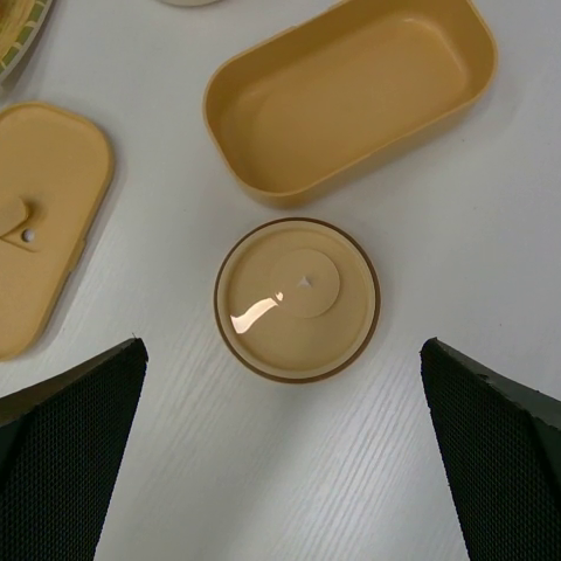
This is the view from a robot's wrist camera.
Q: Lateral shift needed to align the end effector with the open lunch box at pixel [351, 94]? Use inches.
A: Measured sideways from the fingers, the position of the open lunch box at pixel [351, 94] is 1.9 in right.
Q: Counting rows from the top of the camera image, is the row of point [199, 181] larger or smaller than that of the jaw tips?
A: The row number is smaller for point [199, 181].
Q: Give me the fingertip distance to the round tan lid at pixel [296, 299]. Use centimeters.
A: The distance separating the round tan lid at pixel [296, 299] from the fingertips is 15.7 cm.
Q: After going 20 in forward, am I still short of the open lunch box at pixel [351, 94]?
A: no
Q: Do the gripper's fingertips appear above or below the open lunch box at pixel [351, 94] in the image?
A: The gripper's fingertips appear below the open lunch box at pixel [351, 94] in the image.
